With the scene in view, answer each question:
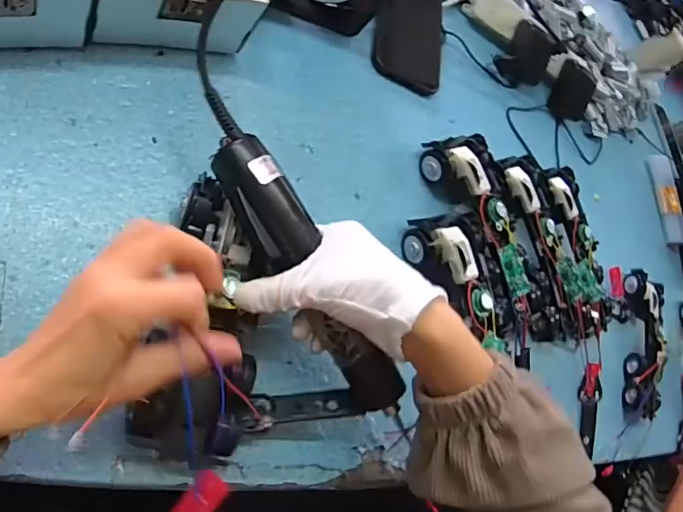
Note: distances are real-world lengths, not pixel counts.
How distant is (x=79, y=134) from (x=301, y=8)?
0.825 ft

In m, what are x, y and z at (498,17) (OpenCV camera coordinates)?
(0.211, -0.300, 0.617)

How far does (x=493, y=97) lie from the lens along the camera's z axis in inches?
23.82

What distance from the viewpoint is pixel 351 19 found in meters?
0.51

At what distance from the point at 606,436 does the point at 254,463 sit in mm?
477

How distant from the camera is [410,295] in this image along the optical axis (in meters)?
0.31

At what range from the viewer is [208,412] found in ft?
1.06

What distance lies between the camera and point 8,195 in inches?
12.38

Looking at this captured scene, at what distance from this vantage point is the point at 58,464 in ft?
0.94

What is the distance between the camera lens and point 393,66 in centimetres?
52.1

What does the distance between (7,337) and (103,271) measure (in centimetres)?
11.3

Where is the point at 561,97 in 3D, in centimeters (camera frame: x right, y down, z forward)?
(30.9, -22.2, 67.8)

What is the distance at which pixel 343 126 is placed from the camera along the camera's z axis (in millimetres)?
476

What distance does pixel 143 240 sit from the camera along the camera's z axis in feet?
0.84

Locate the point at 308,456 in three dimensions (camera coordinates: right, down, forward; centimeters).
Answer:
(-2.1, 14.7, 38.0)

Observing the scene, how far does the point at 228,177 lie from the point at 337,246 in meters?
0.08
